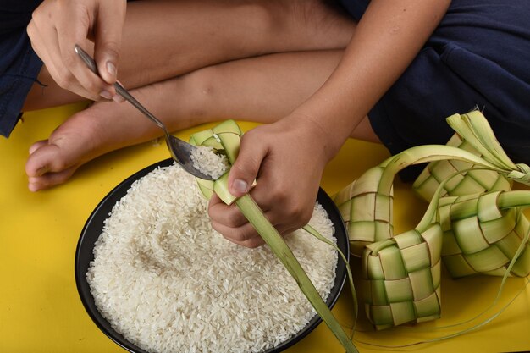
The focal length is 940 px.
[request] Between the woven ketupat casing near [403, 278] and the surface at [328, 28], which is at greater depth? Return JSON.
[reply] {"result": "surface at [328, 28]"}
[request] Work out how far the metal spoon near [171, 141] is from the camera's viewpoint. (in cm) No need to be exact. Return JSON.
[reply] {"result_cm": 81}
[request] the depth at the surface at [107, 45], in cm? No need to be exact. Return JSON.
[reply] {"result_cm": 78}
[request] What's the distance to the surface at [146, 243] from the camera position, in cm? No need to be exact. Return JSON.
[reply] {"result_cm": 88}
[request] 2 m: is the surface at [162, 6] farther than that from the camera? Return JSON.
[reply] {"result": false}
